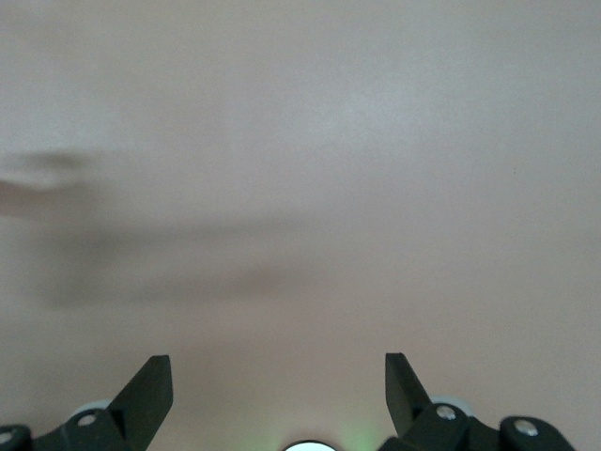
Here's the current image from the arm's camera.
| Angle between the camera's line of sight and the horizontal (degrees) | 79° |
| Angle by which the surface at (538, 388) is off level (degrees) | 0° |
